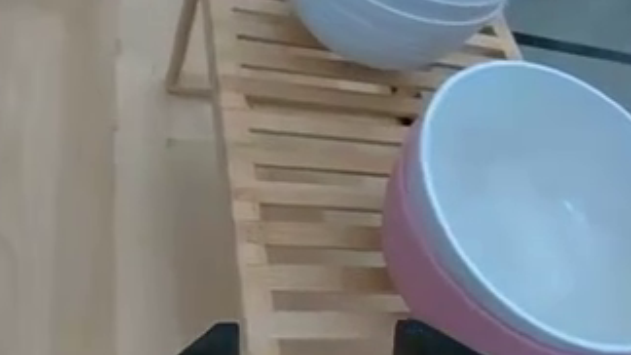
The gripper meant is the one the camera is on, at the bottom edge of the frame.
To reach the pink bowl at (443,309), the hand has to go right.
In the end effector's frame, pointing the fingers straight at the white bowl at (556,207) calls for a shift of 15 cm to the right and 5 cm down.
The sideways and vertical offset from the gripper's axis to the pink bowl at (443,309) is 7 cm to the right and 7 cm down.
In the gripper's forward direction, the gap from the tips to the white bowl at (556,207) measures 22 cm.
